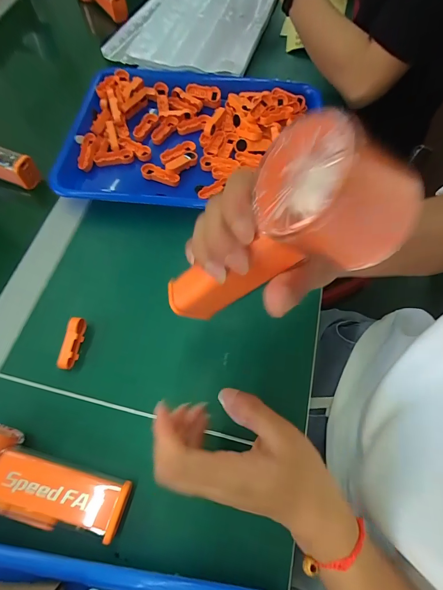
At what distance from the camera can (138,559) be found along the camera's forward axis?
0.242m

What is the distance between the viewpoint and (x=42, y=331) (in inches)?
12.42

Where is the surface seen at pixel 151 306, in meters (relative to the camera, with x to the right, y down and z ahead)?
(-0.077, 0.012, 0.340)

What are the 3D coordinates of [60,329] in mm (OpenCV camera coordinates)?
(-167, 35, 320)

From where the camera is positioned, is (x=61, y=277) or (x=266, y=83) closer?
(x=61, y=277)

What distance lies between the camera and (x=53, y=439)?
0.267 meters

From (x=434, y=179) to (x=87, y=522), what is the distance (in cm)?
138.2

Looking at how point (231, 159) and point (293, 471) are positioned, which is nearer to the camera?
point (293, 471)

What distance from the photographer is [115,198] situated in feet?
1.168

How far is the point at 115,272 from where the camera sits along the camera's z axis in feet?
1.150

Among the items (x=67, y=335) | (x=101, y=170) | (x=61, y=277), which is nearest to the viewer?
(x=67, y=335)

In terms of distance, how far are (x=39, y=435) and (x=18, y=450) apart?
0.023 m

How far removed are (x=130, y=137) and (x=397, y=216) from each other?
378 millimetres

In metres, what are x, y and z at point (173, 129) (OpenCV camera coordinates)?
(-0.066, -0.231, 0.428)

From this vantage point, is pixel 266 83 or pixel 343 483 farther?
pixel 266 83

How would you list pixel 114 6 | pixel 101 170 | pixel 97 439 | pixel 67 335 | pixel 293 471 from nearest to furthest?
pixel 293 471
pixel 97 439
pixel 67 335
pixel 101 170
pixel 114 6

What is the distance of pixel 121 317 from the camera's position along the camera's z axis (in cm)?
33.2

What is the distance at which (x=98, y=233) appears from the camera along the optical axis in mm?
354

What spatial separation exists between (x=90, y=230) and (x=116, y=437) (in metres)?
0.223

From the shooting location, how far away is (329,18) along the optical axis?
40.9 centimetres

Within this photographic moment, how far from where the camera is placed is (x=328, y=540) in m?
0.198

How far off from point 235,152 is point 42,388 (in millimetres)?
356
